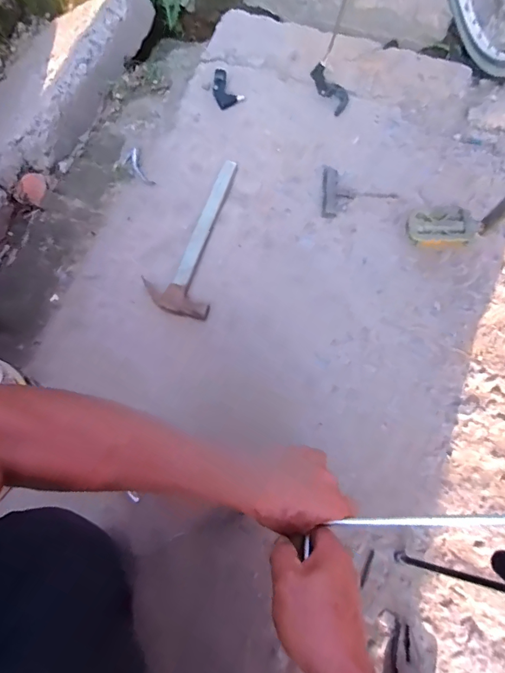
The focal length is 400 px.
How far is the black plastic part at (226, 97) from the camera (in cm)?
85.0
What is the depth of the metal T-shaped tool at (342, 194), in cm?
75.1
